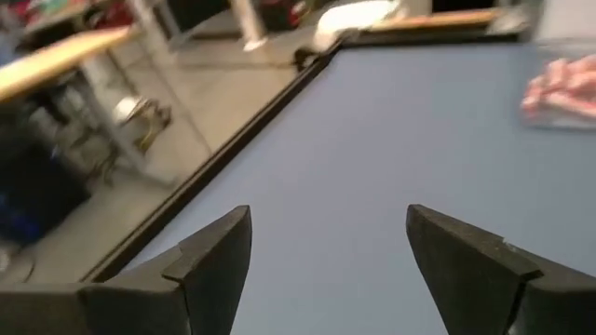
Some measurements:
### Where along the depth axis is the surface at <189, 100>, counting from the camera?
302.9 cm, roughly.

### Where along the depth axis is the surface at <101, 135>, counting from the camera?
247.5 cm, roughly.

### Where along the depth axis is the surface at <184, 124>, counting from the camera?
262.4 cm, roughly.

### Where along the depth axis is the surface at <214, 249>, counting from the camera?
7.4 cm, roughly.

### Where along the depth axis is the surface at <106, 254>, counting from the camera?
33.9 cm, roughly.

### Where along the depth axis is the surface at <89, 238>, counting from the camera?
176.3 cm, roughly.

